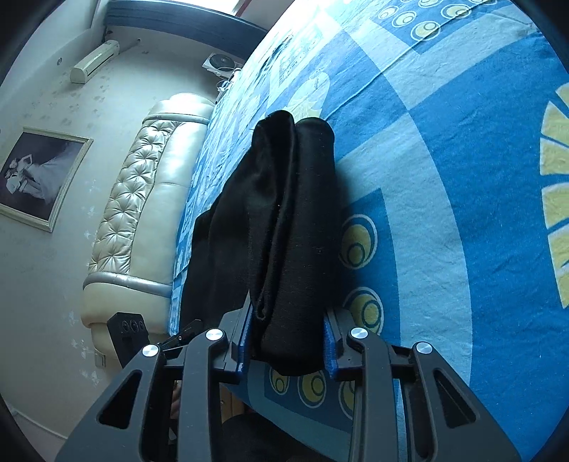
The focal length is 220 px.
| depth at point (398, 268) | 11 cm. |
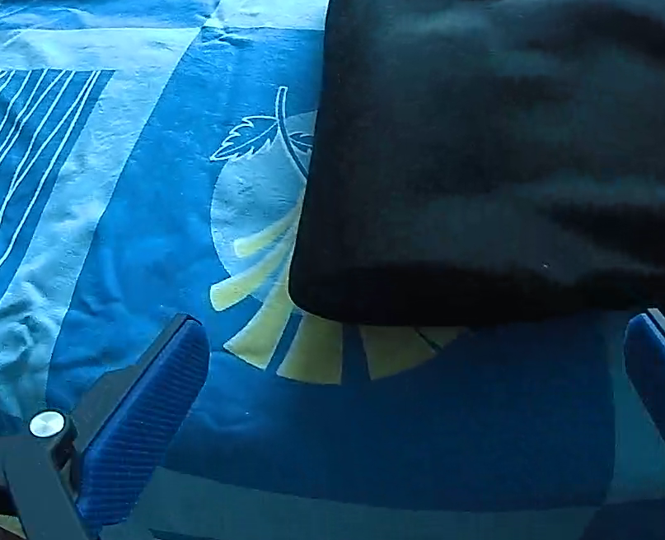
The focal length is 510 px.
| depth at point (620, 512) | 16 cm. |
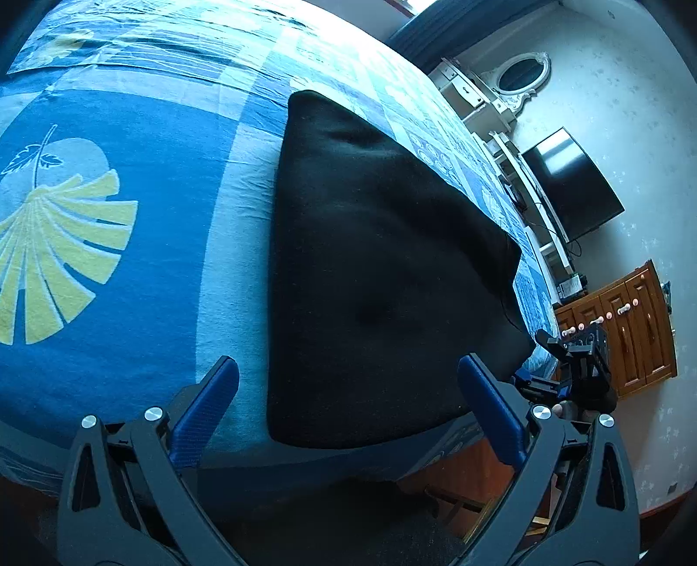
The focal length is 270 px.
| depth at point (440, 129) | 60 cm. |
